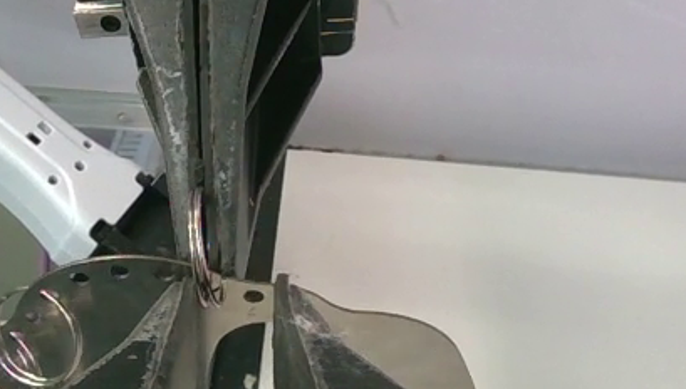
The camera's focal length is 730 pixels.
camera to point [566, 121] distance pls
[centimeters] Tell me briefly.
Measured from the camera, point [566, 121] is 74.7 cm away.
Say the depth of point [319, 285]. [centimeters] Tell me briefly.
In this image, the depth of point [319, 285] is roughly 57.9 cm.
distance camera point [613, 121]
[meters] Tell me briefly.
Point [613, 121] sits 0.748 m from the camera.
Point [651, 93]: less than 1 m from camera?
yes
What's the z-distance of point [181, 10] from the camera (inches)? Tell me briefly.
Point [181, 10] is at a depth of 5.7 in.
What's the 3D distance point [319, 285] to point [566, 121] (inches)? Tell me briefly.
The distance from point [319, 285] to point [566, 121] is 12.7 in.
